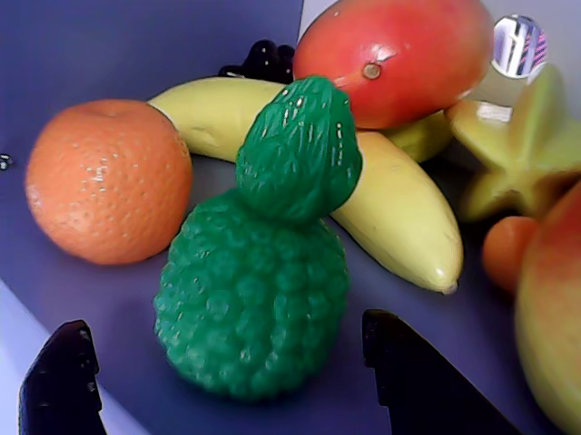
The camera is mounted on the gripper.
<question>What's the camera's distance to point (228, 293)? Reply in plain English.</question>
<answer>Approximately 11.5 cm.</answer>
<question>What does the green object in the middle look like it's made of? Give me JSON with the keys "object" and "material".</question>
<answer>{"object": "green object in the middle", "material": "probably shiny molded plastic or rubber"}</answer>
<question>What distance separates the yellow banana at (399, 217) from the camera? Reply in plain English.</question>
<answer>Approximately 18.3 cm.</answer>
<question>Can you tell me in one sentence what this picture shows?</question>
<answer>A pair of black gripper fingers reaches toward a collection of colourful fruits, at least some of which look artificial, on a bluish-purple surface.</answer>
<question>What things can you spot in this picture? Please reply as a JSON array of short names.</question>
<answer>["orange", "banana", "green pineapple-shaped object", "red and yellow mango-like fruits", "star fruit", "small orange object", "dark shiny cluster", "shiny round object", "black gripper fingers"]</answer>
<question>What's the as-the-crow-flies distance from the star fruit at (523, 154) to the pineapple at (254, 307)? Reply in plain English.</question>
<answer>11.2 cm</answer>
<question>Who's closer to the camera, the star fruit at (523, 154) or the pineapple at (254, 307)? Reply in plain English.</question>
<answer>The pineapple is closer to the camera.</answer>
